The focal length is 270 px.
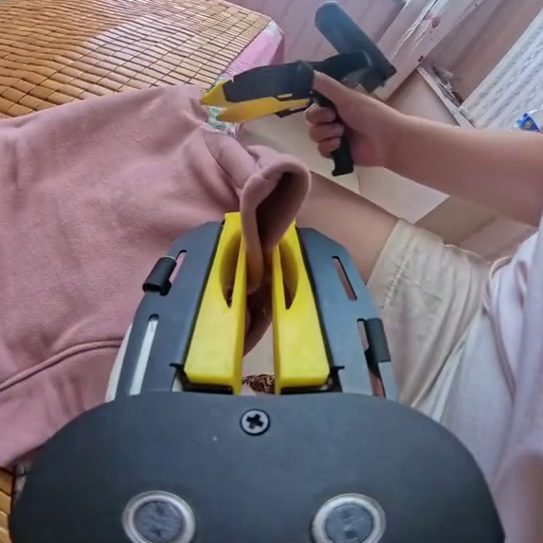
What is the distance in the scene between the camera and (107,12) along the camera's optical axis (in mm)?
374

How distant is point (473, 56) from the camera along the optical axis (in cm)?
86.9

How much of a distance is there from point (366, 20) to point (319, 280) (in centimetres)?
176.4

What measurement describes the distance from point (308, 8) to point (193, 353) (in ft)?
5.854

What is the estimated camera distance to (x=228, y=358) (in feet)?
0.229

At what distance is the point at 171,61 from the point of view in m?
0.378

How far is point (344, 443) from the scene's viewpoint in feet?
0.164

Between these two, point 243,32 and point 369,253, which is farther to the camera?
point 243,32

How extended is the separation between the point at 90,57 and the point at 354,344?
558 mm

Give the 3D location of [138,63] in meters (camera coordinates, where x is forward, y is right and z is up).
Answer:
(0.340, -0.242, 0.353)

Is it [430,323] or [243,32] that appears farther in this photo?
[243,32]

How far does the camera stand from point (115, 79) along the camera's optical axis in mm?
305

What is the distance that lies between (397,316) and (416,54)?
1487 mm

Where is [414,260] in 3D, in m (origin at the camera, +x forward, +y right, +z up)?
(0.208, 0.120, 0.005)

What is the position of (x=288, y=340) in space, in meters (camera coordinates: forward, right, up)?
(0.075, 0.005, -0.020)

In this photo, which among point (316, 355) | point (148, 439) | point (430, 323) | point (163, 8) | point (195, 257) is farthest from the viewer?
point (163, 8)

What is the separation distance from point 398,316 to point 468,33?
1694 mm

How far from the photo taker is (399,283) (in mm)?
203

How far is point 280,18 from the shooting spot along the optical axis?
109.4 cm

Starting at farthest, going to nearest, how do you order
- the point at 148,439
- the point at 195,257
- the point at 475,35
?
the point at 475,35
the point at 195,257
the point at 148,439

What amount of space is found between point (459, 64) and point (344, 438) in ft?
5.982

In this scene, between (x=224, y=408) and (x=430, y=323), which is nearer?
(x=224, y=408)

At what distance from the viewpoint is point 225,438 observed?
0.165 feet
